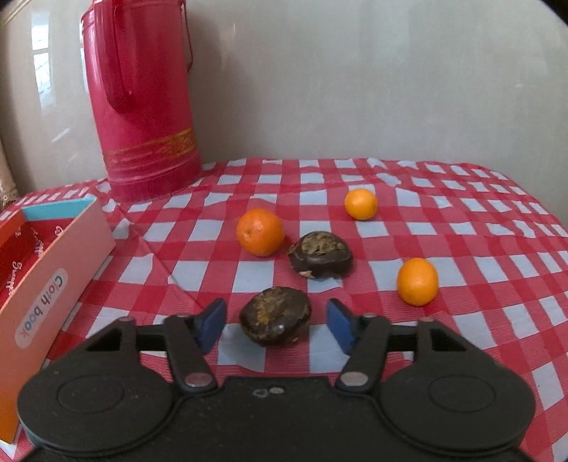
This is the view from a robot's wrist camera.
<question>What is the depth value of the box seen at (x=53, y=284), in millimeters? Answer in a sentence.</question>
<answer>The range from the camera to the box seen at (x=53, y=284) is 150 mm.</answer>
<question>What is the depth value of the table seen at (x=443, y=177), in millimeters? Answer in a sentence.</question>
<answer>The range from the camera to the table seen at (x=443, y=177) is 346 mm.</answer>
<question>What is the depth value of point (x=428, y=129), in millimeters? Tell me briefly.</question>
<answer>The range from the camera to point (x=428, y=129) is 378 mm.</answer>
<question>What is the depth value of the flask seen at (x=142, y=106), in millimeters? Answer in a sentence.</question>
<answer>The range from the camera to the flask seen at (x=142, y=106) is 255 mm.</answer>
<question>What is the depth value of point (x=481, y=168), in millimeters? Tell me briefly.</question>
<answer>The range from the camera to point (x=481, y=168) is 386 mm.</answer>
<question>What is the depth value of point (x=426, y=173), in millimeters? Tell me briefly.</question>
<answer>The range from the camera to point (x=426, y=173) is 355 mm.</answer>
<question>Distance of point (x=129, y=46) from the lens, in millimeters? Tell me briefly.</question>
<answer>The image puts point (x=129, y=46) at a depth of 201 mm.</answer>
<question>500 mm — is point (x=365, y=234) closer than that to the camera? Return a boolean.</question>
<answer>True</answer>
